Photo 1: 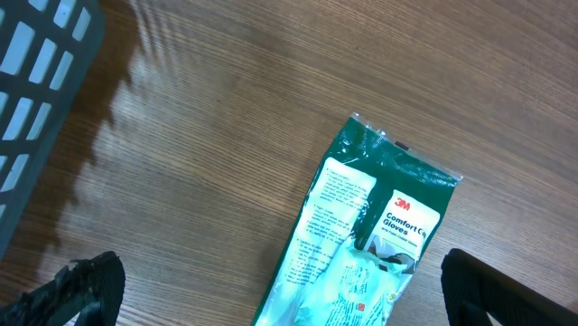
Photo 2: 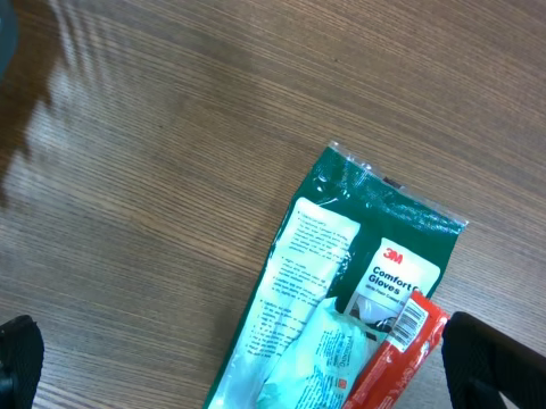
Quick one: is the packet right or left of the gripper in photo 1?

right

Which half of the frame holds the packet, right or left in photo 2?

right

